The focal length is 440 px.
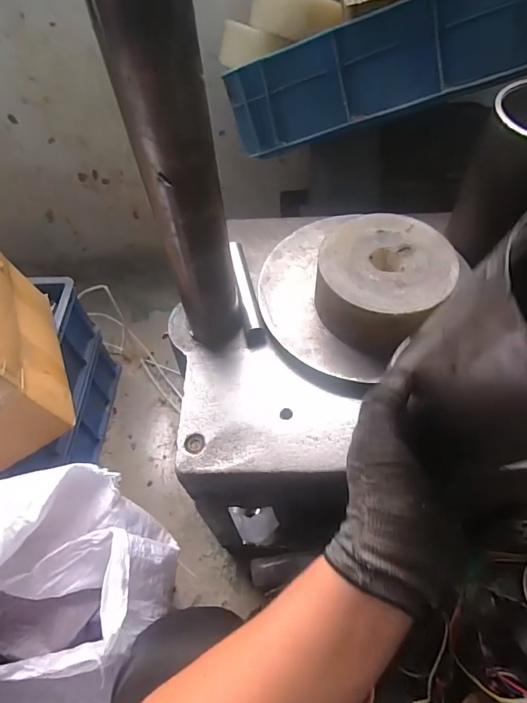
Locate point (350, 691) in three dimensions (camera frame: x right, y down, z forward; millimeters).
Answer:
(50, 197, 254)

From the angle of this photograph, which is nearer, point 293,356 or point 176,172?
point 176,172

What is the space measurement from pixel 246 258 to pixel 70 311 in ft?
1.291

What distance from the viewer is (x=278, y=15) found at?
2.178ft

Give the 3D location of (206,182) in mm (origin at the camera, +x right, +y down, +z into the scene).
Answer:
(-47, -140, 361)

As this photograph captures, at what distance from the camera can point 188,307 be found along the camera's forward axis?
493mm

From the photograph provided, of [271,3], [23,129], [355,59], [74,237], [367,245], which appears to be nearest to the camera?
[367,245]

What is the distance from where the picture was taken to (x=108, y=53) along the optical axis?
0.922 feet

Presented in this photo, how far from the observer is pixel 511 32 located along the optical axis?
52.3 centimetres

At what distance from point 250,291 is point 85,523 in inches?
13.78

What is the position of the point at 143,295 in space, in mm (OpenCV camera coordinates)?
(-323, -152, 1180)

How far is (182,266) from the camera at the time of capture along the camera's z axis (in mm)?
437

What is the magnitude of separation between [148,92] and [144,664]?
1.442ft

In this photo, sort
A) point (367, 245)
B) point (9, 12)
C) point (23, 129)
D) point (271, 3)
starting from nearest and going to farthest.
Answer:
1. point (367, 245)
2. point (271, 3)
3. point (9, 12)
4. point (23, 129)

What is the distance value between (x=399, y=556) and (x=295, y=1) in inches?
29.53

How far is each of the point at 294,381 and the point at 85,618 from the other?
375 mm

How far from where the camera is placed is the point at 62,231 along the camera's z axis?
117.7 cm

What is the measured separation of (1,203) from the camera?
3.508ft

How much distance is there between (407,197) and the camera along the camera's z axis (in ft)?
2.412

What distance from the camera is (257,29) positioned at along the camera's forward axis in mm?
665

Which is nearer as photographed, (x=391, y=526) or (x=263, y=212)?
(x=391, y=526)

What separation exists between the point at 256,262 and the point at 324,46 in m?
0.288
